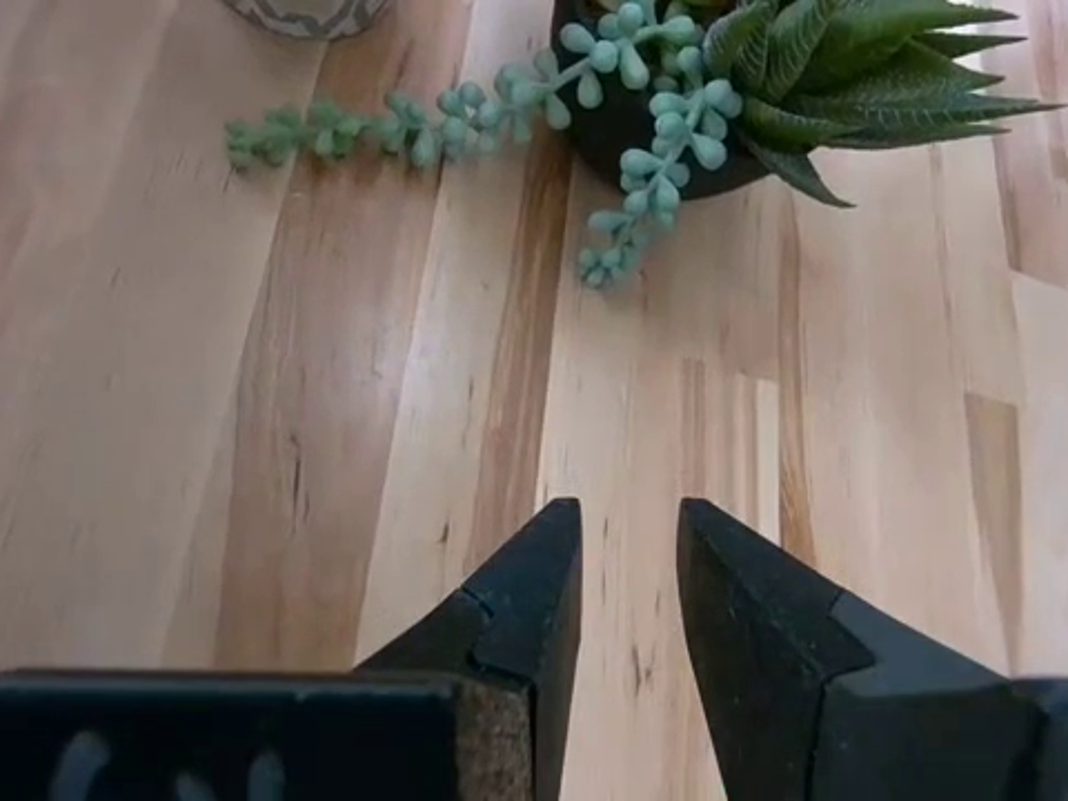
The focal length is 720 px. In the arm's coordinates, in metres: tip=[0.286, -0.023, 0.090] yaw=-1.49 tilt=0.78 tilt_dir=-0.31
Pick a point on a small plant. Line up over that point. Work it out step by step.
Small plant: at (793, 76)
Spot straight below the gripper: (477, 598)
Error right in the picture ≈ 0.054 m
Error up in the picture ≈ 0.123 m
Picture right, in the arm's axes = (cos(yaw), sin(yaw)) = (cos(-1.49), sin(-1.49)) = (0.081, -0.997)
Picture up, in the arm's axes = (-sin(yaw), cos(yaw)) = (0.997, 0.081)
Move = error right · picture right + error up · picture up = 0.054 · (0.081, -0.997) + 0.123 · (0.997, 0.081) = (0.127, -0.044) m
Target = tip + move = (0.286, -0.023) + (0.127, -0.044) = (0.413, -0.067) m
Distance to move = √(0.127² + (-0.044)²) = 0.134 m
Already lined up (within 0.02 m)? 0.134 ≥ 0.02, so no
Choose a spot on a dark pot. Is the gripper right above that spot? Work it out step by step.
Dark pot: at (615, 130)
Spot straight below the gripper: (477, 598)
Error right in the picture ≈ 0.026 m
Error up in the picture ≈ 0.135 m
Picture right, in the arm's axes = (cos(yaw), sin(yaw)) = (cos(-1.49), sin(-1.49)) = (0.081, -0.997)
Picture up, in the arm's axes = (-sin(yaw), cos(yaw)) = (0.997, 0.081)
Move = error right · picture right + error up · picture up = 0.026 · (0.081, -0.997) + 0.135 · (0.997, 0.081) = (0.137, -0.015) m
Target = tip + move = (0.286, -0.023) + (0.137, -0.015) = (0.423, -0.038) m
Distance to move = √(0.137² + (-0.015)²) = 0.138 m
Lined up (within 0.02 m)? 0.138 ≥ 0.02, so no
